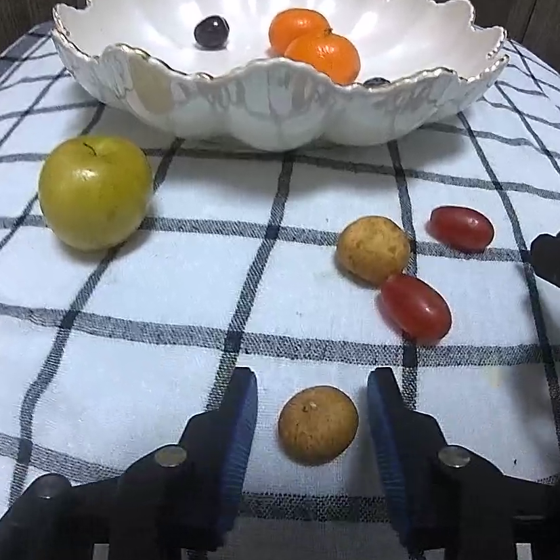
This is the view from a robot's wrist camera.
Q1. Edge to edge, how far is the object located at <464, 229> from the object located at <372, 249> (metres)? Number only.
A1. 0.030

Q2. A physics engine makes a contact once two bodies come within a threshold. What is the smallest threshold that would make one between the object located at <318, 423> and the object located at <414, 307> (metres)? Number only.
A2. 0.039

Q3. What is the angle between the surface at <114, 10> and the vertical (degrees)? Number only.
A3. 31

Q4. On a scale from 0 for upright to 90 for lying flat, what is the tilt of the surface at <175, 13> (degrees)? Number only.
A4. 42

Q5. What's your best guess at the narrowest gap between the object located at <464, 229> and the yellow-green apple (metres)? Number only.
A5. 0.119

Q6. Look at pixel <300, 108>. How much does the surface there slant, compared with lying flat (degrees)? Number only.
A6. 67

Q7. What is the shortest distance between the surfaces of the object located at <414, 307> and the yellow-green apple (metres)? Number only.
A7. 0.093

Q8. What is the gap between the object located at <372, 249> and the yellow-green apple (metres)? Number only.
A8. 0.074

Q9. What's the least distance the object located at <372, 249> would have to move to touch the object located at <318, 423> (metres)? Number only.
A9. 0.053

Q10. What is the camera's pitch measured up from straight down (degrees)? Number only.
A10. 38

